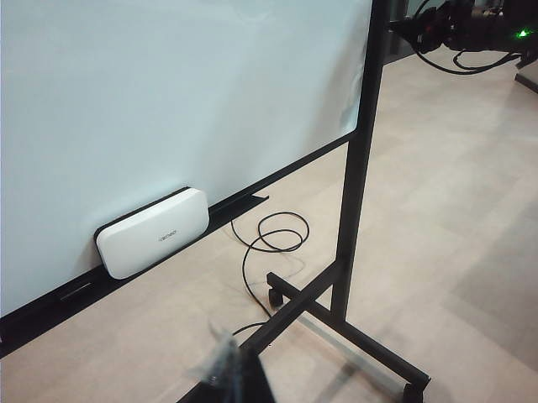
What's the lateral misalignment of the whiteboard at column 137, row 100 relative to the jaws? 0.128 m left
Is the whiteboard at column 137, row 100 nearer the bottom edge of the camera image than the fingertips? no
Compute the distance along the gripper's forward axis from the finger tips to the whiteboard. 0.306 m
